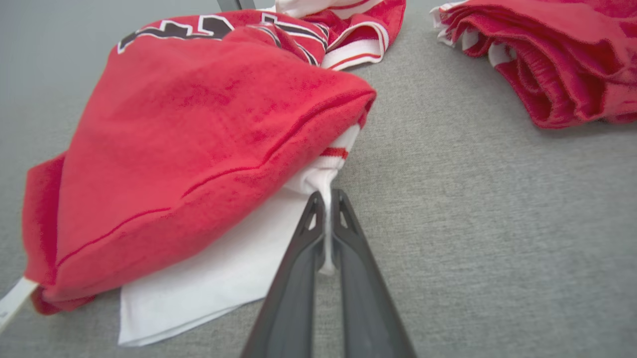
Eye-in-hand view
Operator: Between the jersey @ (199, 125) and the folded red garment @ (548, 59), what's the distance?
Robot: 18.5 cm.
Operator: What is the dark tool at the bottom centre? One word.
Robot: Gripper
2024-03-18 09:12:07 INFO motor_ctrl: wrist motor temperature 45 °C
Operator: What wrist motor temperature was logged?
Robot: The logged wrist motor temperature was 45 °C.
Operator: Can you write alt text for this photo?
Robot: A robot gripper pinches white fabric beside red and white garments on a grey surface.
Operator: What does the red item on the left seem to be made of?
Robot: It seems to be made of soft fabric.
